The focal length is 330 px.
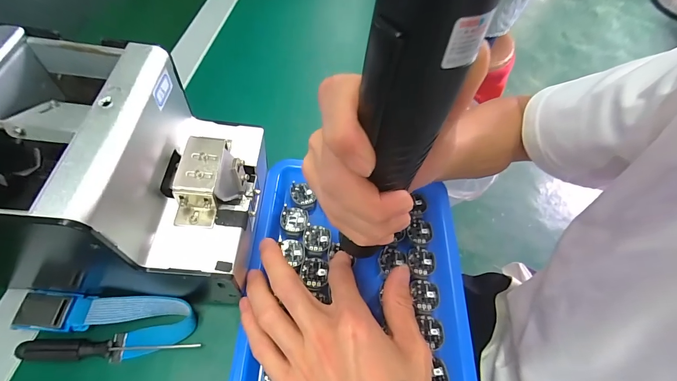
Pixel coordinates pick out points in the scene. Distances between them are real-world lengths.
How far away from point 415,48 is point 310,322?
0.557ft

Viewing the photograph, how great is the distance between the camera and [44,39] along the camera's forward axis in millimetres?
200

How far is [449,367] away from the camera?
0.803 ft

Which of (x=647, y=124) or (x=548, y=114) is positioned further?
(x=548, y=114)

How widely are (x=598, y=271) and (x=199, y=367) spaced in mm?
314

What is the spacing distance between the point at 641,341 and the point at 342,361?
0.209 meters

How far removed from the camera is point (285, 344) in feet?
0.677

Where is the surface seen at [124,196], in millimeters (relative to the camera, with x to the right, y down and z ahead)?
(-134, 4, 205)

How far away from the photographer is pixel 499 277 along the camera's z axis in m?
0.463

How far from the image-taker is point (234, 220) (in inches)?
8.62

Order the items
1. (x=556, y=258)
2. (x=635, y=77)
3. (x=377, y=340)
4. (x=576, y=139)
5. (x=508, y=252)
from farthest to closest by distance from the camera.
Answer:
(x=508, y=252) > (x=556, y=258) > (x=576, y=139) > (x=635, y=77) > (x=377, y=340)

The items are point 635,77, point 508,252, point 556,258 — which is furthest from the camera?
point 508,252

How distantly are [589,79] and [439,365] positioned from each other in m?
0.286

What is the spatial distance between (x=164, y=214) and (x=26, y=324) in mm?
138

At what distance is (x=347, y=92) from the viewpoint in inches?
5.40

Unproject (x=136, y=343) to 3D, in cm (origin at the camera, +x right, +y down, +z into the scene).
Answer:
(-14.9, 11.3, 24.1)

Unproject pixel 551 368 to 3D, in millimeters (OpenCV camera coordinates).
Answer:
(180, 150, 277)

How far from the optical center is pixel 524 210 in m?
1.308

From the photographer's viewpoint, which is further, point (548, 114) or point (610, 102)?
point (548, 114)

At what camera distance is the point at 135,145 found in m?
0.222

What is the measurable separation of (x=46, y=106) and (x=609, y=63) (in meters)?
2.733

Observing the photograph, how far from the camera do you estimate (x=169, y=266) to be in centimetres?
19.9

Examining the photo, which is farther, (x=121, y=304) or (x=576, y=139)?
(x=576, y=139)
